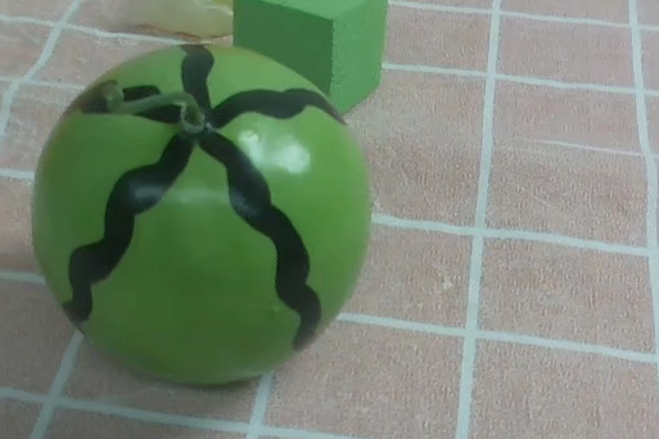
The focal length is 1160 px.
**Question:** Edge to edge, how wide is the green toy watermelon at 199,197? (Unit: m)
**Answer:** About 0.071 meters

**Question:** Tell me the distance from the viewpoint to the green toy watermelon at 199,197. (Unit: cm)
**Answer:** About 22.7 centimeters

